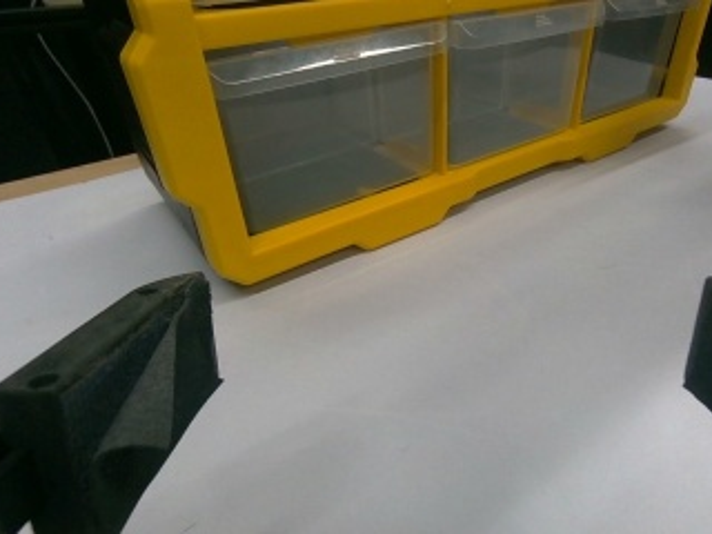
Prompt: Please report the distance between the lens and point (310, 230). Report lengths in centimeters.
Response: 24.0

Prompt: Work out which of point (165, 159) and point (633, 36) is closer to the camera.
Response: point (165, 159)

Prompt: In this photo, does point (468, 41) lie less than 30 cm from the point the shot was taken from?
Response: Yes.

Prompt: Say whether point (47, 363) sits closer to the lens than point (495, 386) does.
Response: Yes.

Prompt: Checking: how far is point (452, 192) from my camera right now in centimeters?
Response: 27.7

